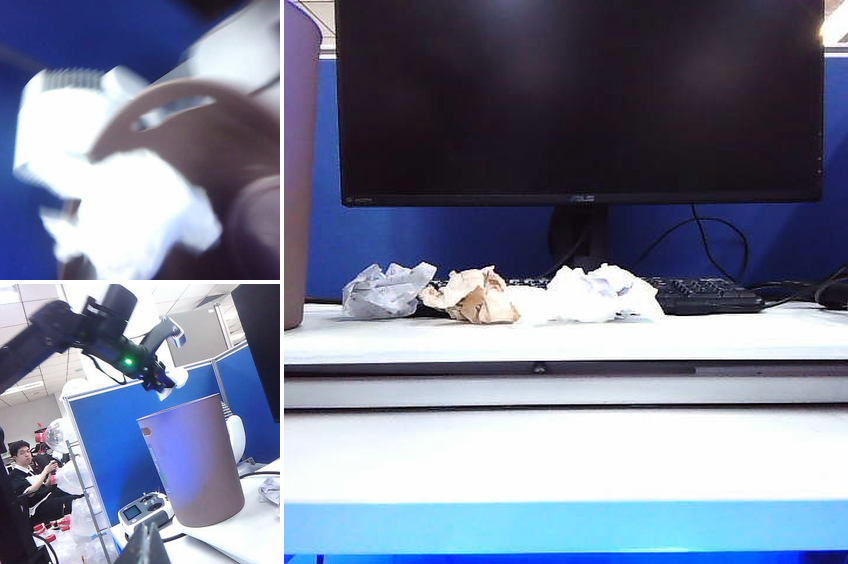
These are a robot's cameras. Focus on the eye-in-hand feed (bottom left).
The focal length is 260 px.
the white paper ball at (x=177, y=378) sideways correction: 1.1 cm to the right
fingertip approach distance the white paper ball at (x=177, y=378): 42.7 cm
